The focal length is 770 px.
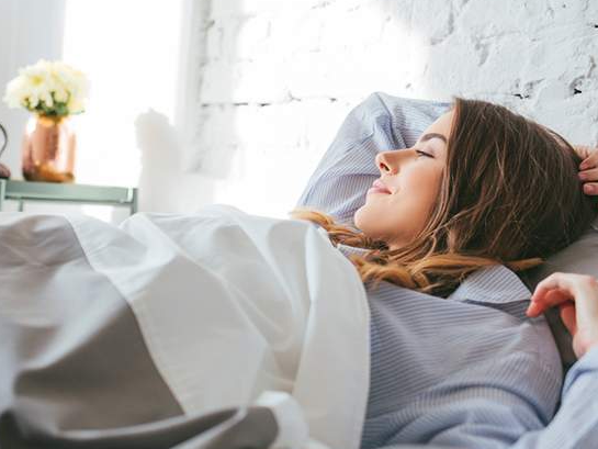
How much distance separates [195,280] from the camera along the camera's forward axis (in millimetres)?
859

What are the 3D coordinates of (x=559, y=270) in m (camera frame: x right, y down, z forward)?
(0.40, 0.07, 1.19)

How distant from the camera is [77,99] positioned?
229 cm

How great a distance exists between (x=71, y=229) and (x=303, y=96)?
1107 millimetres

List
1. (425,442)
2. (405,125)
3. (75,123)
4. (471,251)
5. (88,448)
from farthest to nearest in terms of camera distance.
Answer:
(75,123), (405,125), (471,251), (425,442), (88,448)

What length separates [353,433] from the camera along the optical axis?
803 mm

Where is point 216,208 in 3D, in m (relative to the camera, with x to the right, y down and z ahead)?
(-0.13, -0.03, 1.21)

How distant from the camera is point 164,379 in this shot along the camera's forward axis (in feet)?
2.44

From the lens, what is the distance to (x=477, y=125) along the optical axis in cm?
129

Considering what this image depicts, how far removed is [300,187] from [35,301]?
1199 mm

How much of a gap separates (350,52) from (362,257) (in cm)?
83

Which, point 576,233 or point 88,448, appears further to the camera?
point 576,233

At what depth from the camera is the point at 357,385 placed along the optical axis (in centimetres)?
83

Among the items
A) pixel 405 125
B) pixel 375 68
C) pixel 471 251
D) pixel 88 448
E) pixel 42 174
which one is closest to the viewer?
pixel 88 448

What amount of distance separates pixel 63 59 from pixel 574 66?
187 centimetres

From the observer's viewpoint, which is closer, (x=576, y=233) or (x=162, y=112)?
(x=576, y=233)

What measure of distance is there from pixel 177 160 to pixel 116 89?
408 mm

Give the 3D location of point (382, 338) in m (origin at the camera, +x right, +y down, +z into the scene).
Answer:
(0.11, 0.15, 0.98)

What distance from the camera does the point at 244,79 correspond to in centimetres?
219

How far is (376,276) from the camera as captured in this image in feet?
3.56

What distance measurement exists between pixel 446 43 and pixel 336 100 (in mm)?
351

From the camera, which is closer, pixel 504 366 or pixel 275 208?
pixel 504 366

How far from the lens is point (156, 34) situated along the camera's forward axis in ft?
7.85
